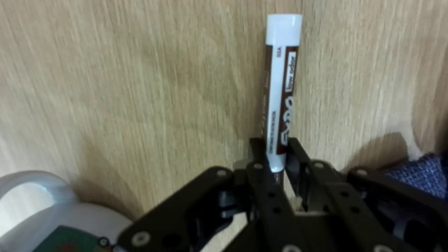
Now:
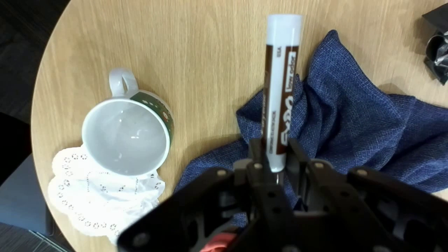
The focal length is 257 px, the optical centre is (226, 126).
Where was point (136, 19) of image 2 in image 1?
[51, 63]
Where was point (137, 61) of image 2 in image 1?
[71, 146]
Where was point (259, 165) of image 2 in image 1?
on the gripper
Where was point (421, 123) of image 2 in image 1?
out of view
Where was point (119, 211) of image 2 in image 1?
out of view
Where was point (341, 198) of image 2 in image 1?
on the gripper
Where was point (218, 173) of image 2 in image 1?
on the gripper
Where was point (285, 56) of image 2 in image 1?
moved
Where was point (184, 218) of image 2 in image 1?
on the gripper
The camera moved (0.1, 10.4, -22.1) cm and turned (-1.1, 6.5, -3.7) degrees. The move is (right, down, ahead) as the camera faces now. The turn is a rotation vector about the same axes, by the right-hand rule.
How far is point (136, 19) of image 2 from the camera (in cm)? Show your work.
Match in image 1: (51, 63)
Lens distortion: small
Corrected for the turn = (51, 63) rotated by (1.1, -6.5, 3.7) degrees = (9, 39)
Shift in x = 9 − 136 = -127 px
Pixels from centre = 9 − 226 = -217 px
Depth = (focal length × move right − pixels from centre × move ahead) ÷ shift = (257 × 0.1 − (-217) × (-22.1)) ÷ (-127) = (25.7 − 4795.7) ÷ (-127) = -4770 ÷ (-127) = 37.6 cm
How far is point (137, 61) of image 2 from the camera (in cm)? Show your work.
Match in image 1: (71, 146)
Lens distortion: small
Corrected for the turn = (71, 146) rotated by (1.1, -6.5, 3.7) degrees = (27, 131)
Shift in x = 27 − 137 = -110 px
Pixels from centre = 27 − 226 = -199 px
Depth = (focal length × move right − pixels from centre × move ahead) ÷ shift = (257 × 0.1 − (-199) × (-22.1)) ÷ (-110) = (25.7 − 4397.9) ÷ (-110) = -4372.2 ÷ (-110) = 39.7 cm
